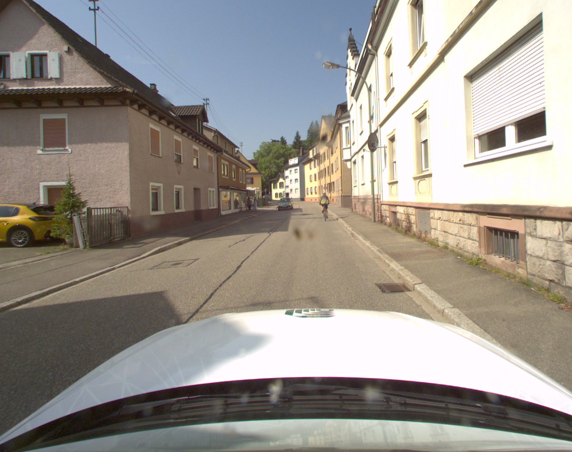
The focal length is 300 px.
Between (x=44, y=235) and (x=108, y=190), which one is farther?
(x=108, y=190)

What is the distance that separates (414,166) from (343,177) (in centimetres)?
2431

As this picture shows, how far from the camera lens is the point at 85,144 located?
39.7 ft

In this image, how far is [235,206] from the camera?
3471 centimetres

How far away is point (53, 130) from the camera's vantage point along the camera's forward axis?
12160mm

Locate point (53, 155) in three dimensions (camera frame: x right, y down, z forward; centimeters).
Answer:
(-912, -279, 1219)

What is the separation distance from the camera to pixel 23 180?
12292 millimetres

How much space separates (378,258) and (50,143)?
43.4 ft

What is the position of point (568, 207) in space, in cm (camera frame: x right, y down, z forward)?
(341, -22, 335)

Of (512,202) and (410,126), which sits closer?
(512,202)

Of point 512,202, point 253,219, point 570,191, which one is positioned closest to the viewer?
point 570,191

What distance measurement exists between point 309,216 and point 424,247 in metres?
14.6

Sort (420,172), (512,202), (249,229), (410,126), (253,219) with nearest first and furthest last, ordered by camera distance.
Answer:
(512,202), (420,172), (410,126), (249,229), (253,219)

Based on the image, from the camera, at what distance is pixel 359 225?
1350 cm

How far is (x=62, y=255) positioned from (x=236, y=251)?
197 inches

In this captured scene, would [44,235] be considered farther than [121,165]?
No

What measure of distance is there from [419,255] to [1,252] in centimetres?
1190

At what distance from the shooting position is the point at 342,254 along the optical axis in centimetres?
776

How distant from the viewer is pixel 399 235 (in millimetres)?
9569

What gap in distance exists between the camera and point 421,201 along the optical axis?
8.57 meters

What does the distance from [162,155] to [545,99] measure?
48.7ft

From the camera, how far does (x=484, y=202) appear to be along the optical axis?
17.0ft

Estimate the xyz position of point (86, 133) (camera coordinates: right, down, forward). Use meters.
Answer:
(-7.85, -3.65, 12.05)
